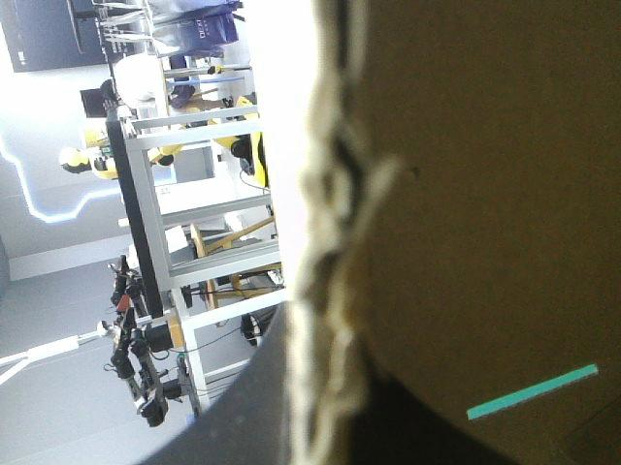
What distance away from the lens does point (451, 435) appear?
6.5 centimetres

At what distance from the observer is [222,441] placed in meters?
0.063

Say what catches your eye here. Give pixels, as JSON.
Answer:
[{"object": "board", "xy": [486, 195]}]

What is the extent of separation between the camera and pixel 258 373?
0.084m

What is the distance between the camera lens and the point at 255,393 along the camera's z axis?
3.02 inches

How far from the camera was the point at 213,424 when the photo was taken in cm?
6.8

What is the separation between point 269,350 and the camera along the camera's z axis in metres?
0.091
